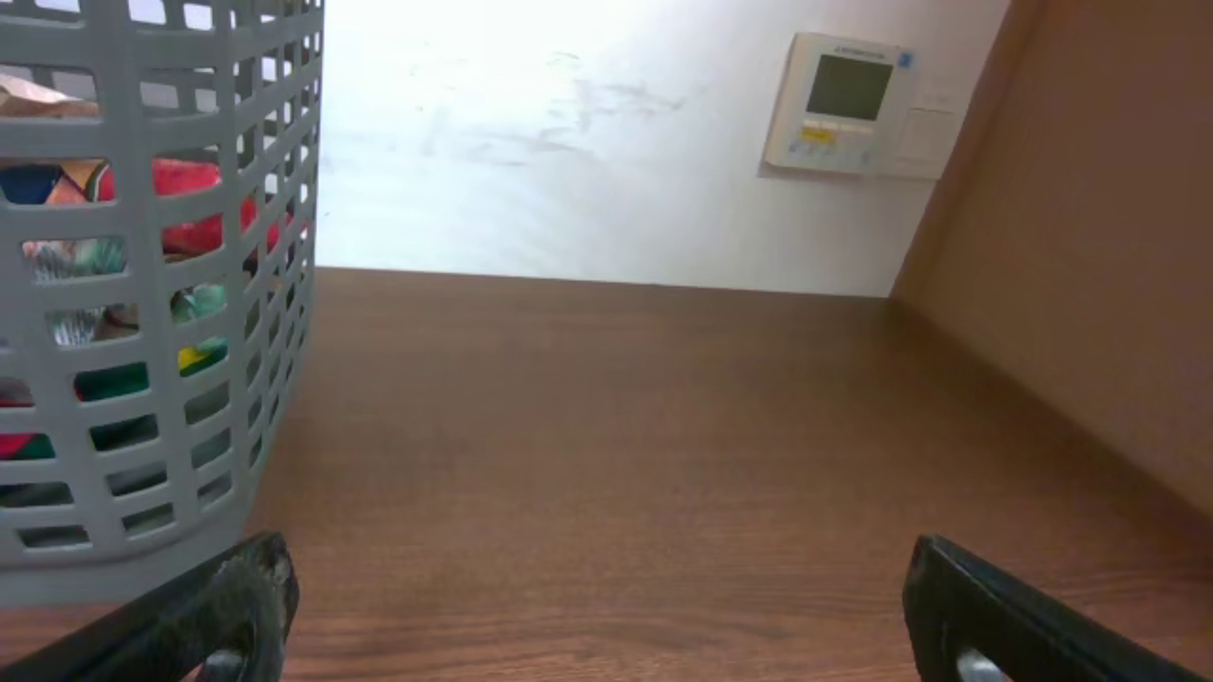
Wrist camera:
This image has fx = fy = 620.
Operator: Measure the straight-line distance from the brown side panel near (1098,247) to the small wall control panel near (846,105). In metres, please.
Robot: About 0.260 metres, straight-line.
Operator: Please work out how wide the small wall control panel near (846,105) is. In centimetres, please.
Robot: The small wall control panel near (846,105): about 12.6 centimetres.
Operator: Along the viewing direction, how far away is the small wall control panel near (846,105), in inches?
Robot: It's about 24.4 inches away.
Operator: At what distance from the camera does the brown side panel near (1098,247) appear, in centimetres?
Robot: 54.0 centimetres, roughly.
